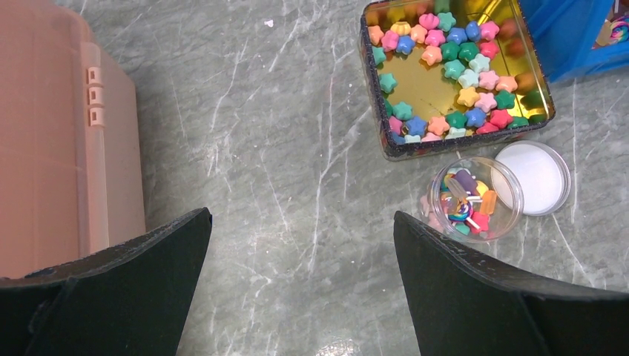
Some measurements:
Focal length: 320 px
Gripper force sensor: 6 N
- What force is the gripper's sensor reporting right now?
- The gripper's force sensor reads 6 N.
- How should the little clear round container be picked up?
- Grip it gently by its sides and keep it upright so the small pieces inside don't spill out.
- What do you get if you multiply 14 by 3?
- 42
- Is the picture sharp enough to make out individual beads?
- Yes, many of the individual beads can be made out, though the image is a little soft.
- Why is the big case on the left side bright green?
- It isn't green; the case on the left is a pinkish, peachy colour.
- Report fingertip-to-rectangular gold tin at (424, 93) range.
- Distance is 296 millimetres.
